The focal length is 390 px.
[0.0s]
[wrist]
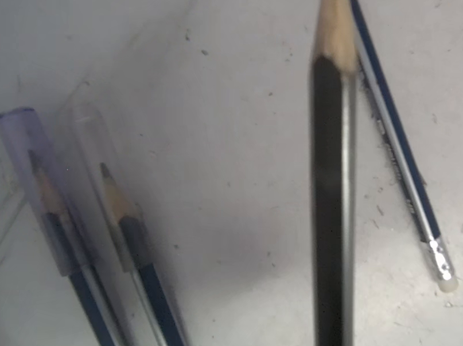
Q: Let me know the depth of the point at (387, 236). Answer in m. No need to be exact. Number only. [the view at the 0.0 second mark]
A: 0.13
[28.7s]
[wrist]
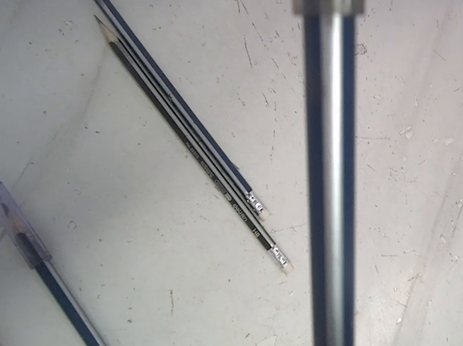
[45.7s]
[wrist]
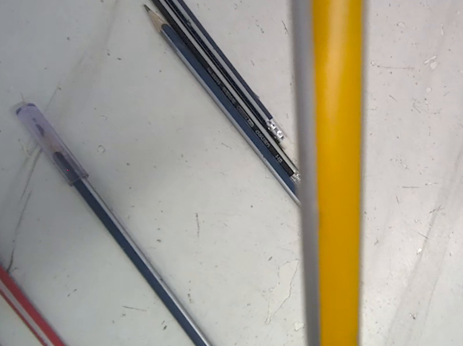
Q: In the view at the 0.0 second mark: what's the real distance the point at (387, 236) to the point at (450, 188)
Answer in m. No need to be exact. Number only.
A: 0.03
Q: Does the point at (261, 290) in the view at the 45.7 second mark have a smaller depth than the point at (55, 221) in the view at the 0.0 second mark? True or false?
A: False.
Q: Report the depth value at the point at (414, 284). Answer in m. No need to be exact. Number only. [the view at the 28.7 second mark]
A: 0.26
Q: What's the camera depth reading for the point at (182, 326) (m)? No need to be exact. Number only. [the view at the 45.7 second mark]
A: 0.24
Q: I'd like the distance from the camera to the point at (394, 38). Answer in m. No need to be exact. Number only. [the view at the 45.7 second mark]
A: 0.26
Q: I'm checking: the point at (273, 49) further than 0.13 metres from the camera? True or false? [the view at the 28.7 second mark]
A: True.
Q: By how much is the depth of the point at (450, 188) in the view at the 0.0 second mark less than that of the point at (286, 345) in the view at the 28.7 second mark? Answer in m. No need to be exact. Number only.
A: 0.12
